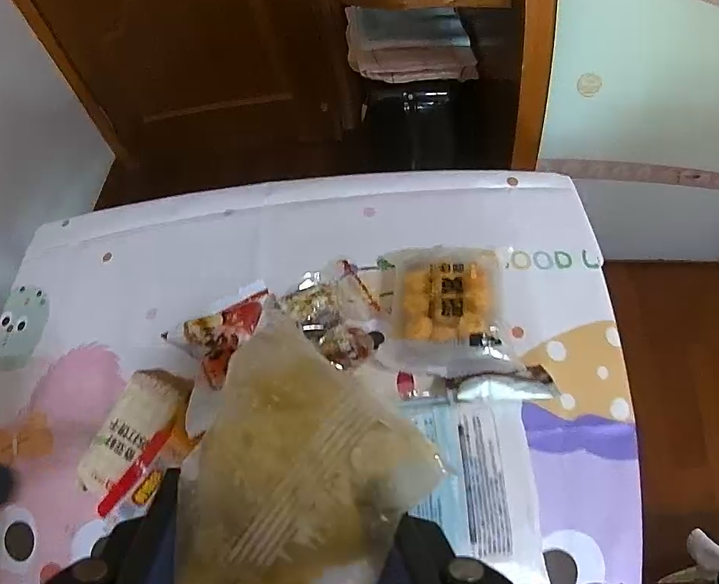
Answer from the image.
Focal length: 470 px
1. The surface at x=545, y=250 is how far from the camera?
roughly 41.3 centimeters
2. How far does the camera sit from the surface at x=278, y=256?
roughly 44.0 centimeters
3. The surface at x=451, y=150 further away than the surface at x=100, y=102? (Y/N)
N
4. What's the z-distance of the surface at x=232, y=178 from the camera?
roughly 149.7 centimeters
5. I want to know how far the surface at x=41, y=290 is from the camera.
roughly 46.3 centimeters
